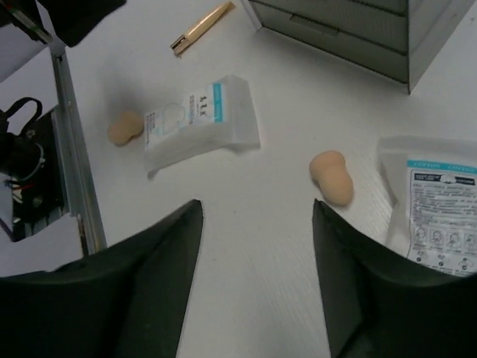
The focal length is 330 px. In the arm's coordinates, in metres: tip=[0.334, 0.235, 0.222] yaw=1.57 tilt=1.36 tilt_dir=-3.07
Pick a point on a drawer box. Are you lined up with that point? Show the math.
Drawer box: at (376, 58)
Where the gripper would land, going straight down: (335, 276)
Error right in the picture ≈ 0.071 m
Error up in the picture ≈ 0.220 m
Picture right, in the arm's axes = (cos(yaw), sin(yaw)) = (cos(1.57), sin(1.57)) = (0.001, 1.000)
Picture up, in the arm's axes = (-sin(yaw), cos(yaw)) = (-1.000, 0.001)
Move = error right × picture right + error up × picture up = 0.071 × (0.001, 1.000) + 0.220 × (-1.000, 0.001) = (-0.220, 0.071) m
Goal = tip + move = (0.334, 0.235) + (-0.220, 0.071) = (0.114, 0.306) m
Length of the move = √((-0.220)² + 0.071²) = 0.231 m
Lined up (within 0.02 m)? 0.231 ≥ 0.02, so no
